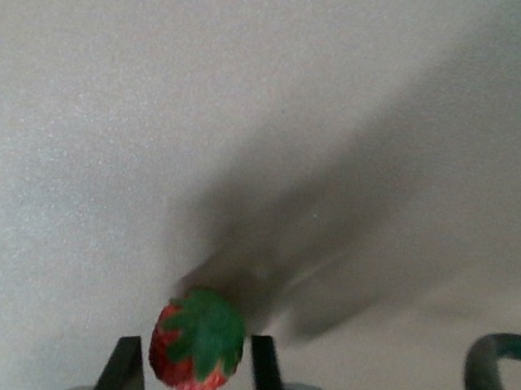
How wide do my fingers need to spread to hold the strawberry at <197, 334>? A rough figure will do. 3 cm
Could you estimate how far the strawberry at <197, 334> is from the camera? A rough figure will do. 15 cm
